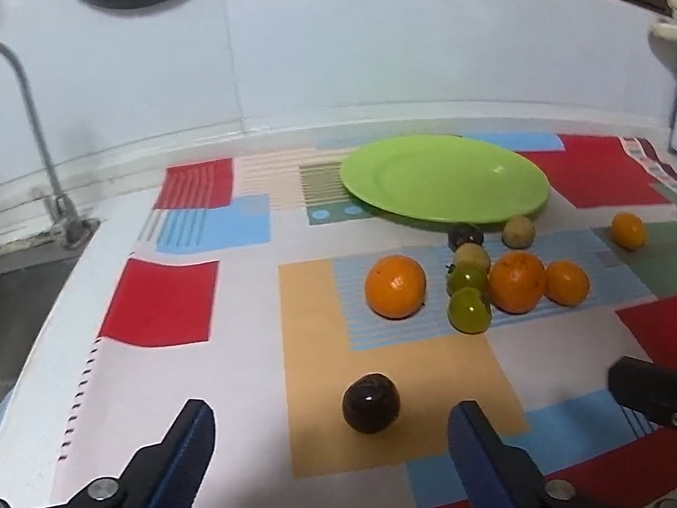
To end up at the yellow-green fruit @ (519, 231), does the dark round fruit @ (371, 400) have to move farther from the camera or closer to it? Answer in JSON. Answer: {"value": "farther"}
Is the dark round fruit @ (371, 400) positioned on the right or on the left of the yellow-green fruit @ (519, 231), as seen in the image? Answer in JSON. Answer: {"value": "left"}
Imagine the robot picked up the green plate @ (421, 178) and placed it at the green fruit @ (470, 313). Would it have moved the object closer to the camera or farther from the camera? Answer in JSON. Answer: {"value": "closer"}
Would the dark round fruit @ (371, 400) be too wide to fit between fingers spread 1.4 cm apart? Answer in JSON. Answer: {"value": true}
If the green fruit @ (470, 313) were slid to the yellow-green fruit @ (519, 231), which way would it move in the image, down or up? Answer in JSON. Answer: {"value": "up"}
To reach the green fruit @ (470, 313), which vertical direction in the picture must the dark round fruit @ (371, 400) travel? Answer in JSON. Answer: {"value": "up"}
